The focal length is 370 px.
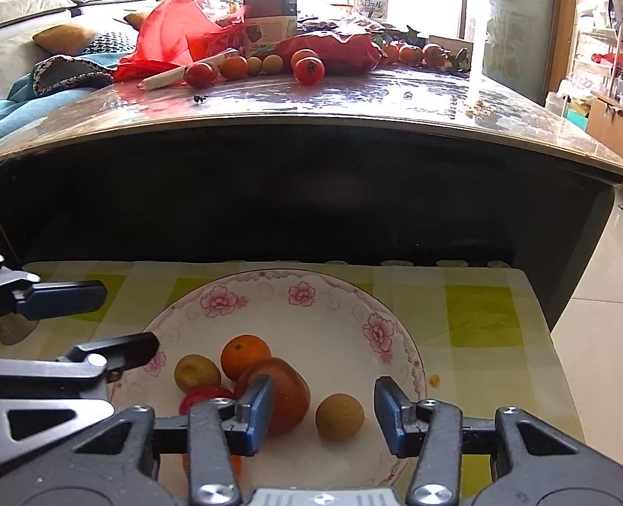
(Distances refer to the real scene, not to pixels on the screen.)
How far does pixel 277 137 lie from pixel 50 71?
62.5cm

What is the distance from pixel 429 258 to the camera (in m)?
0.29

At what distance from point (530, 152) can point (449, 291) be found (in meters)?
0.12

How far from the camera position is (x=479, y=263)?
0.29 meters

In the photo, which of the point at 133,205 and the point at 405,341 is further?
the point at 133,205

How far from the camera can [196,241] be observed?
0.31 meters

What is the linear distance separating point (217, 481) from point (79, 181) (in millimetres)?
301

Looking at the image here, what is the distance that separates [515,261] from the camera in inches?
11.15

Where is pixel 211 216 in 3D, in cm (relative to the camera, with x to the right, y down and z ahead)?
(-8.0, -3.0, 28.8)

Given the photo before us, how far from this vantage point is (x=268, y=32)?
0.50 m

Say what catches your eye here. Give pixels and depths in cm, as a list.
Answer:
- red bag (171,33): 45.6 cm
- red tomato (288,391): 17.3 cm
- brown longan (339,417): 17.7 cm
- yellow checked cloth (474,306): 25.2 cm
- flowered plate (320,296): 24.7 cm
- dark glossy counter (300,117): 22.2 cm

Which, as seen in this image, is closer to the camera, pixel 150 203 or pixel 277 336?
pixel 277 336

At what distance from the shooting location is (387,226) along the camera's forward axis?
278mm

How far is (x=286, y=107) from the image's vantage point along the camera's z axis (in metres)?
0.24

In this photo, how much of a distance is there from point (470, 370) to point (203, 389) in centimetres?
16.5

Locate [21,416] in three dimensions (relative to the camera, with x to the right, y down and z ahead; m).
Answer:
(-0.091, 0.046, 0.080)

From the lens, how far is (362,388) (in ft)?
0.67

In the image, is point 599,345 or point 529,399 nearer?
point 529,399
